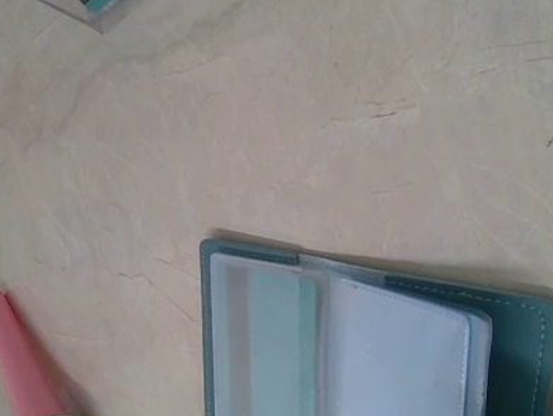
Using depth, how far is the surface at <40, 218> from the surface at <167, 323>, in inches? 5.8 inches
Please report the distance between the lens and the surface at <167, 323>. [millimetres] 302 millimetres
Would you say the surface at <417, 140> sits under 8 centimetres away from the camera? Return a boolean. false
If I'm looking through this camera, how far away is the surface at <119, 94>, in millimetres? 306 millimetres
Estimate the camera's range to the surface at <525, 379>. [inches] 6.8 inches
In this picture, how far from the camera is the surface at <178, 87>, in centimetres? 27.3 centimetres
